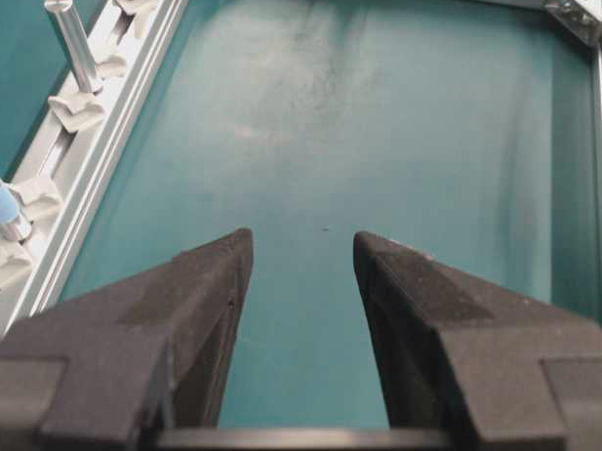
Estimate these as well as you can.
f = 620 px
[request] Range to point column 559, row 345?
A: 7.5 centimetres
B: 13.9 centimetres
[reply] A
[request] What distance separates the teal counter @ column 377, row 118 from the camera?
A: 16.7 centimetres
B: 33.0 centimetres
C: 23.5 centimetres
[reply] B
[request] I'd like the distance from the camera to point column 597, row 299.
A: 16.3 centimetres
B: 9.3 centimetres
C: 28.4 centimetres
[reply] C
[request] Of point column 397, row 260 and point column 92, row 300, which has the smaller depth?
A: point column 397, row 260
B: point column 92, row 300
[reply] B
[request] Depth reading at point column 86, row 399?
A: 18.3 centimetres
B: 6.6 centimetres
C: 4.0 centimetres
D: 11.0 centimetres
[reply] B
